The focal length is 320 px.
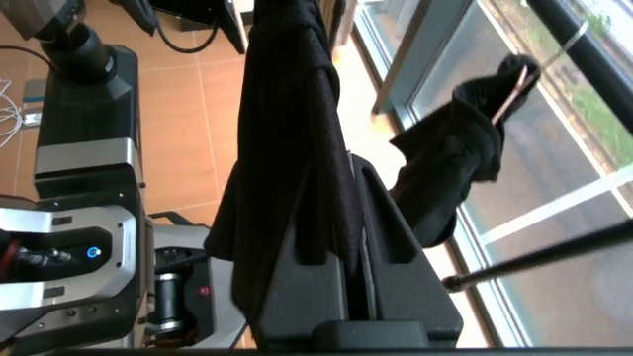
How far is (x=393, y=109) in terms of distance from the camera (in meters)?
1.597

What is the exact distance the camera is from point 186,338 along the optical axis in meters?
1.026

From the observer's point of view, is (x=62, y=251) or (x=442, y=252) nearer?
(x=62, y=251)

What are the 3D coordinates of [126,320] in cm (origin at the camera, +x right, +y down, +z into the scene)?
(-26.7, 20.6, 44.9)

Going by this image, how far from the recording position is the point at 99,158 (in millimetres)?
522

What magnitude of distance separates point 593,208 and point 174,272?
129.4 centimetres

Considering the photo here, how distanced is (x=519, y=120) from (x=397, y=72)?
1.677 feet

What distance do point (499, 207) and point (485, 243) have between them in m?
0.221

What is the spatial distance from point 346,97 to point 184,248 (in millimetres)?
1082

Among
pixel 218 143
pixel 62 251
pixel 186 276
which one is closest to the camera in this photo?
pixel 62 251

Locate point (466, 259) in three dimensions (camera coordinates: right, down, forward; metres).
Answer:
(0.658, 0.359, 1.365)

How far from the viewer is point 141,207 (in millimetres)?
547

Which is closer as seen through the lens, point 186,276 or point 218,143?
point 186,276

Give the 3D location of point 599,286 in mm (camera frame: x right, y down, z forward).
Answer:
(827, 318, 906)

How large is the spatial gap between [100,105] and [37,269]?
27.5 centimetres

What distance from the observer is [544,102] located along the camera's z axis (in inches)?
37.48

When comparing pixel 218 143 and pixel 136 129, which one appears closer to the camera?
pixel 136 129

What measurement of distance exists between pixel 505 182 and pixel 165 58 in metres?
1.728

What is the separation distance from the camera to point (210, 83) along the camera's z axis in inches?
65.57

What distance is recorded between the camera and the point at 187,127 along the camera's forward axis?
1.547 meters

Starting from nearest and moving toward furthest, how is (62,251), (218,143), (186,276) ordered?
(62,251)
(186,276)
(218,143)

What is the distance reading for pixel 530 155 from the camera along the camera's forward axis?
105.2 cm

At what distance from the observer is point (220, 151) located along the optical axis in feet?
4.945
